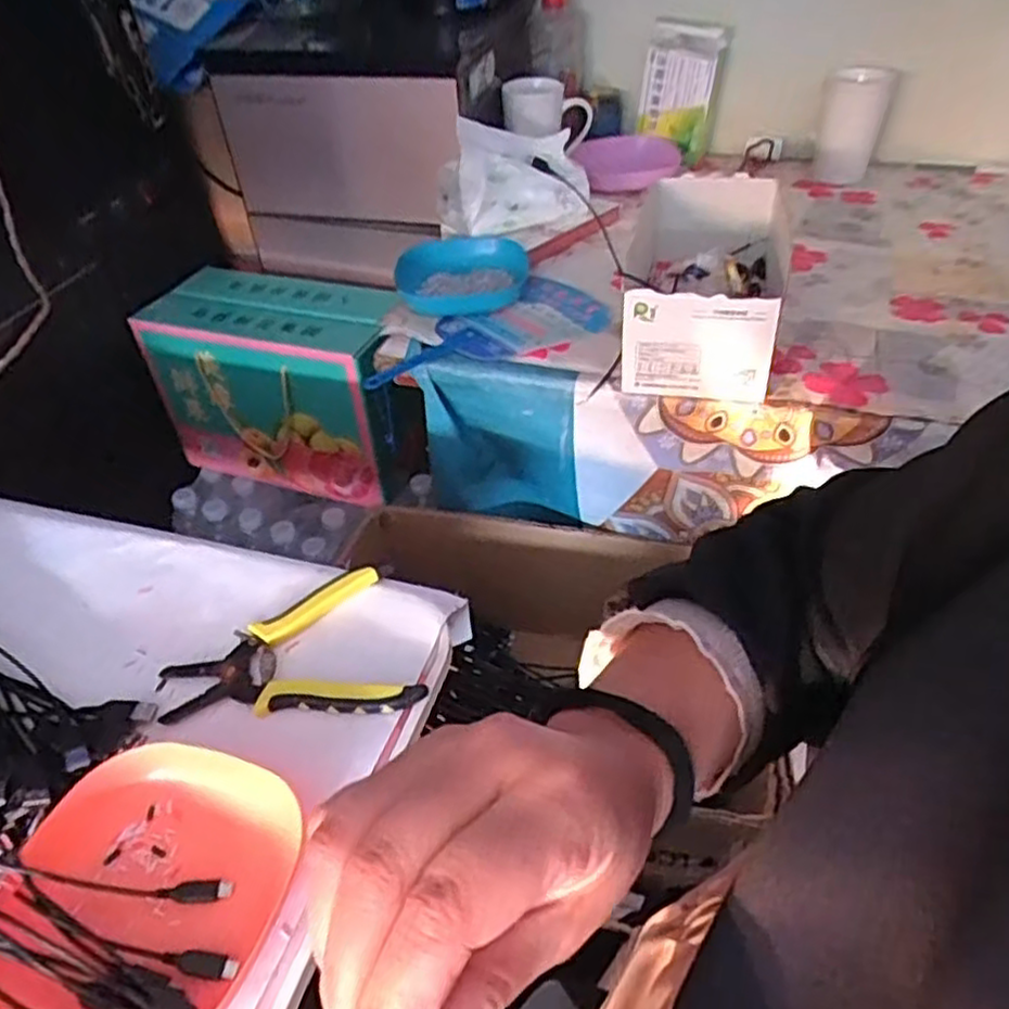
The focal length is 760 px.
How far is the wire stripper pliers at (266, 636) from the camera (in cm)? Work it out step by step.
Edge pixels: (159, 677), (379, 581)
Physical span across the line of sight ≈ 15.4 cm
Span in pixels = sqrt((379 - 159)^2 + (677 - 581)^2) = 240 px
Distance from the camera = focal length * physical span / span in pixels = 760 * 15.4 / 240 = 48.8 cm
